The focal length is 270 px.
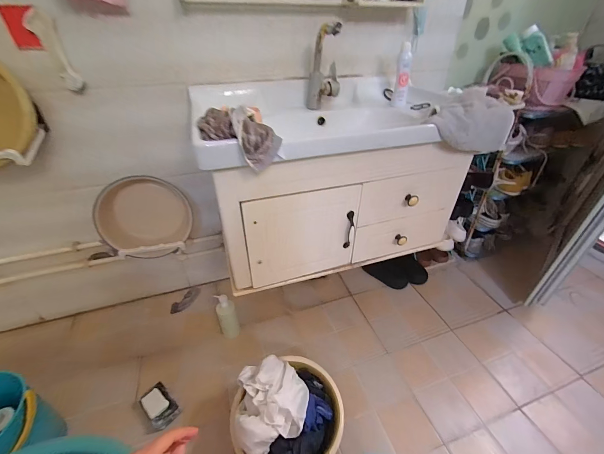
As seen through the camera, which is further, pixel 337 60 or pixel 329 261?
pixel 337 60

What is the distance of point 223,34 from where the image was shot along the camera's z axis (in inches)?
33.68

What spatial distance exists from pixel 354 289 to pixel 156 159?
3.398 feet

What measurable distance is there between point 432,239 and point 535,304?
0.657 m

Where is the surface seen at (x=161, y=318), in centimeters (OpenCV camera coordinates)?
(-60.2, 39.0, 117.2)

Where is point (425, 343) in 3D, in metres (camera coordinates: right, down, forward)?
(0.496, 0.468, 1.097)

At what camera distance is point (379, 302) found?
1.304 m

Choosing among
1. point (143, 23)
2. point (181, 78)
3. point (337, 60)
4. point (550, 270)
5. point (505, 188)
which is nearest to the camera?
point (143, 23)

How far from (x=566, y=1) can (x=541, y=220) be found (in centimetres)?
102.6

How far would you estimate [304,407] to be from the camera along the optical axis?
2.459ft

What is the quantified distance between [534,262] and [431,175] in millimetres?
1328

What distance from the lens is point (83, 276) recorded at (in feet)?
3.633

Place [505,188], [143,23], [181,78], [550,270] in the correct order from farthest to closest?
[505,188], [550,270], [181,78], [143,23]

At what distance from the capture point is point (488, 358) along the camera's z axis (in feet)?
3.413

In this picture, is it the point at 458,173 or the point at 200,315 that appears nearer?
the point at 458,173

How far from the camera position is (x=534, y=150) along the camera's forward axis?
1.168m

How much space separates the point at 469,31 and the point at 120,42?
4.006 feet

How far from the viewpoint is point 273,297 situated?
4.080ft

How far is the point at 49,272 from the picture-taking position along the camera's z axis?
3.431ft

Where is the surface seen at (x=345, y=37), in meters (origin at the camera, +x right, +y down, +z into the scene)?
(0.147, -0.646, 0.935)

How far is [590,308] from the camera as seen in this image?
1219 mm

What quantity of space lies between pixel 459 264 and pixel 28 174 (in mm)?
1829

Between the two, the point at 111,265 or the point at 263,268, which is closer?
the point at 263,268
